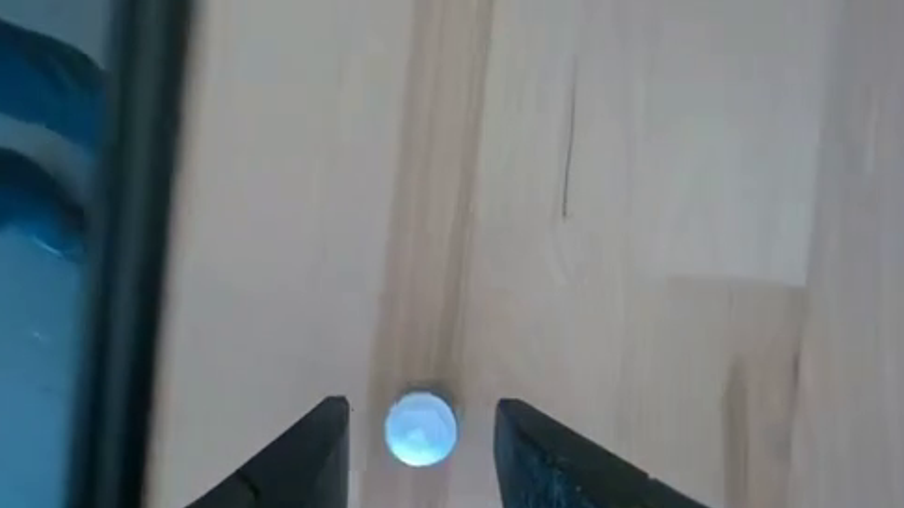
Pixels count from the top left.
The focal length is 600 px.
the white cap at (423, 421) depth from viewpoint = 14.8 cm
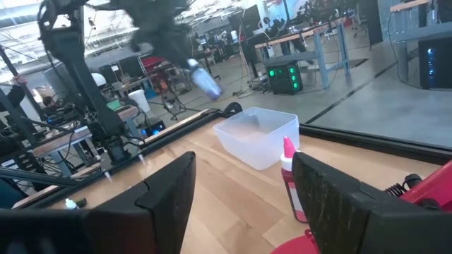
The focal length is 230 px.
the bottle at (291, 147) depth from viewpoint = 27.3 cm
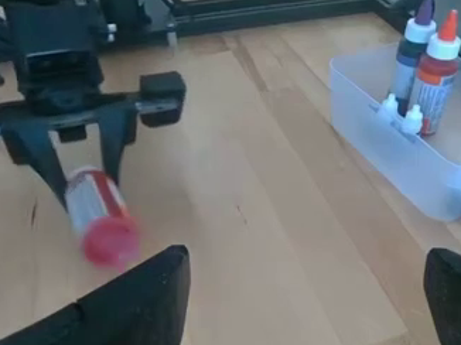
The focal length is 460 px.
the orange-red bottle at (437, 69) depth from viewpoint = 42.6 cm
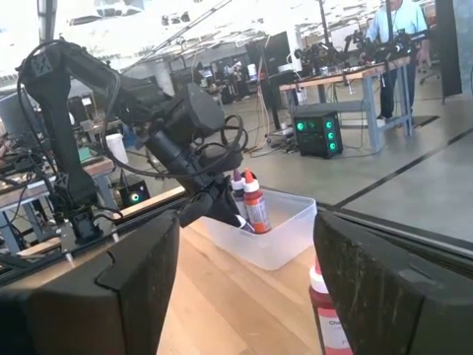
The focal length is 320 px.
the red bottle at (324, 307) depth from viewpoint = 29.1 cm
